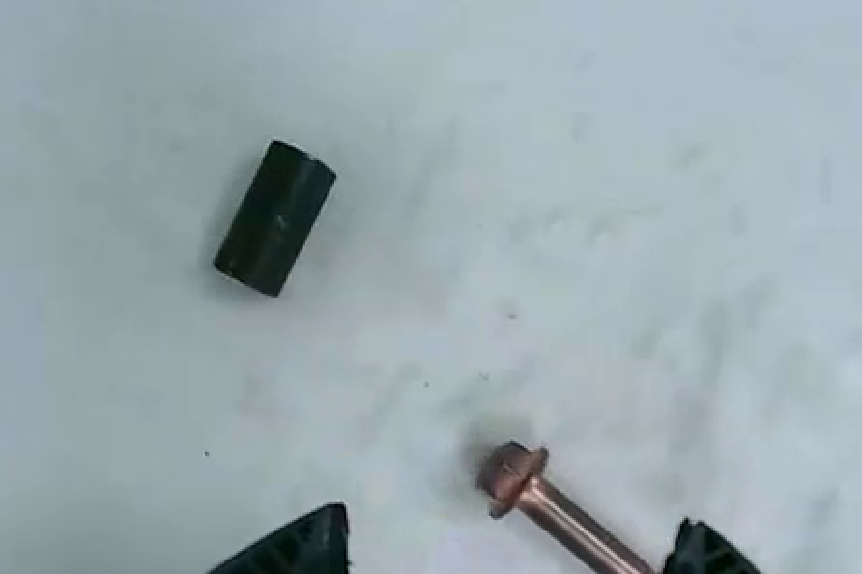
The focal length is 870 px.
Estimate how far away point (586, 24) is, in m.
0.226
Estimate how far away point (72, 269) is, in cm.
23.7
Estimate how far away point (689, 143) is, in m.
0.226
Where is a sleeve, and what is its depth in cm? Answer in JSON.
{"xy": [275, 217], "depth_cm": 22.2}
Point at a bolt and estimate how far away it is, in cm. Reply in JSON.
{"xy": [574, 524], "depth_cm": 22.3}
